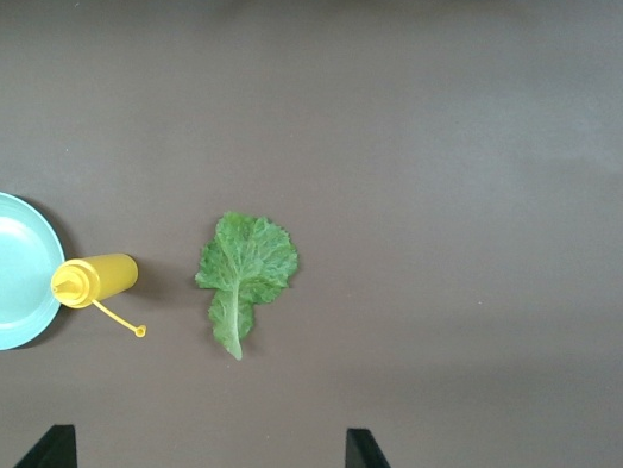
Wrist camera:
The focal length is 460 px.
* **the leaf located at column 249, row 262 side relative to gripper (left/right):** right
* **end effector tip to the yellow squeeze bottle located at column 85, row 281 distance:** 309 millimeters
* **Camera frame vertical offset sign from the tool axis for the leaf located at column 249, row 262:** up
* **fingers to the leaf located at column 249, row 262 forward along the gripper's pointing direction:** 393 millimeters
